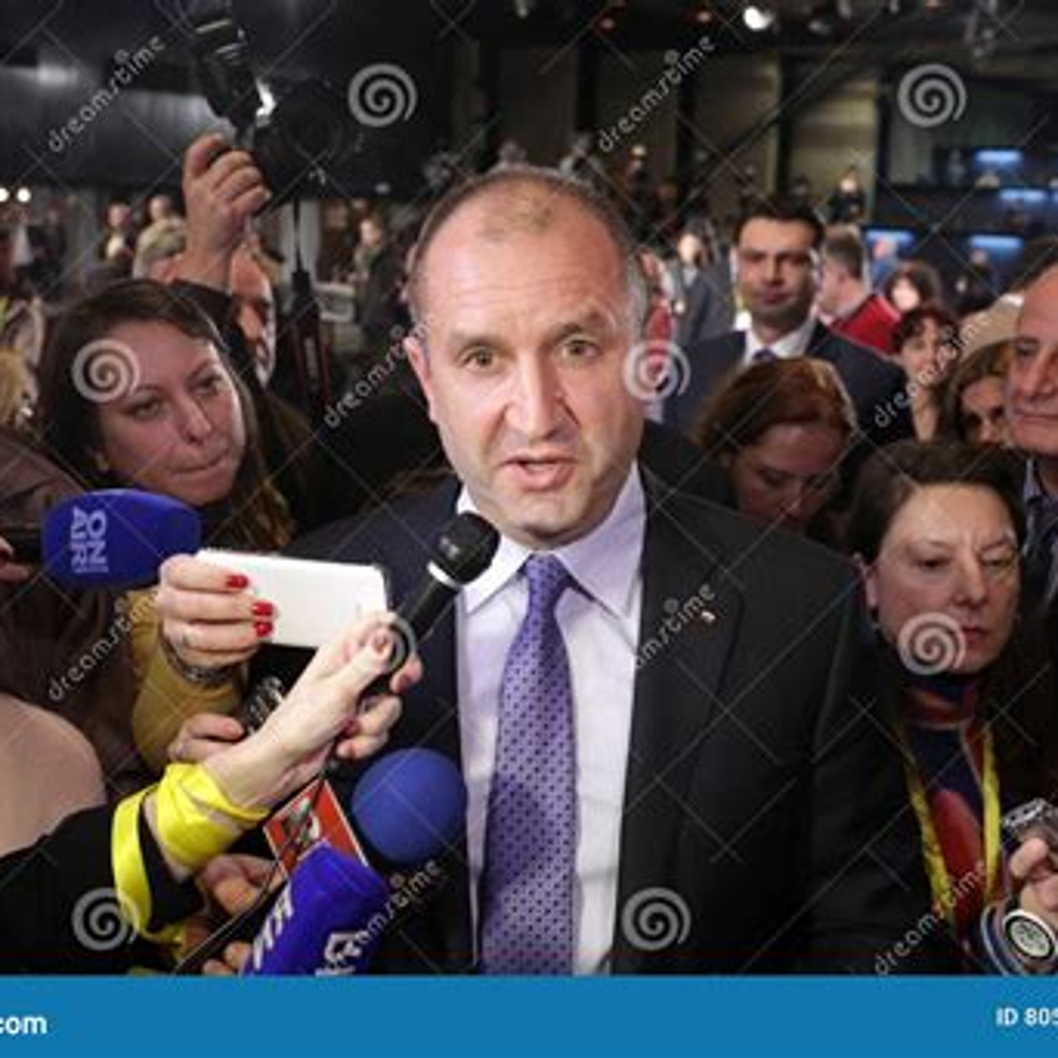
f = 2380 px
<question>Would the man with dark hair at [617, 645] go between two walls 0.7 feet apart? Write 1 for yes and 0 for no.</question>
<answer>0</answer>
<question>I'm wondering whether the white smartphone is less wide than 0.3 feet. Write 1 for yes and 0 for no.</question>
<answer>1</answer>
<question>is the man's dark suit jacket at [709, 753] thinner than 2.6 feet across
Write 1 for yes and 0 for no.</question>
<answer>1</answer>
